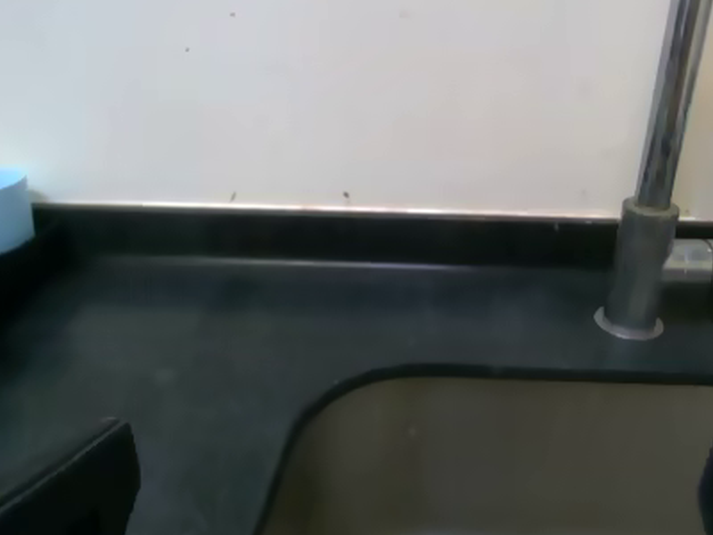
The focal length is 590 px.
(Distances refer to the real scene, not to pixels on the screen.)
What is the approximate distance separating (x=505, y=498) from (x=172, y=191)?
0.37 meters

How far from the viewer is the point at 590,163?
452 mm

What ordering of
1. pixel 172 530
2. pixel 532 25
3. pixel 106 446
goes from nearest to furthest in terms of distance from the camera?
pixel 106 446
pixel 172 530
pixel 532 25

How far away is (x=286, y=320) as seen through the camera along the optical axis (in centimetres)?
44.2

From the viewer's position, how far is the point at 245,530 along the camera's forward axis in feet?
0.93

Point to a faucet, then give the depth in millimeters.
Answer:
(663, 145), 342 millimeters

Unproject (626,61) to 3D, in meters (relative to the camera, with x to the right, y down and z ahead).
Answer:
(0.203, -0.155, 0.414)

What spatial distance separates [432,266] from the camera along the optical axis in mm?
498

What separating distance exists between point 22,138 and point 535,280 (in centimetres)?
44.8

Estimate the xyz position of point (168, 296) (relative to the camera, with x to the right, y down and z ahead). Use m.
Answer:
(-0.146, 0.023, 0.482)

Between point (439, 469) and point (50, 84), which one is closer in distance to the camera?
point (439, 469)

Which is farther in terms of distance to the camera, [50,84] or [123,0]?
[50,84]

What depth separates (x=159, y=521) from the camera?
0.29 meters

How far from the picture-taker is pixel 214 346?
1.373 feet

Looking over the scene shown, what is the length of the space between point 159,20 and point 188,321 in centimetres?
23.0

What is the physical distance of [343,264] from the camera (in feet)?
1.68

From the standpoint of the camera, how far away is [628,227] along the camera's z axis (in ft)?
1.20

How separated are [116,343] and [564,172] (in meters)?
0.36
